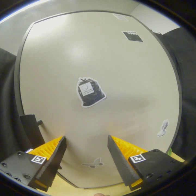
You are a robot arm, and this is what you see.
Across, is the bin-bag sticker @ (90, 91) bigger than 1.6 centimetres?
Answer:
yes
From where the camera stands, is the butterfly sticker @ (94, 165) or the door handle @ (31, 130) closer?
Answer:
the door handle
depth of the shoe cabinet door @ (100, 68)
Give it in cm. No need to be exact. Say it as you would aloud.
Answer:
thirteen centimetres
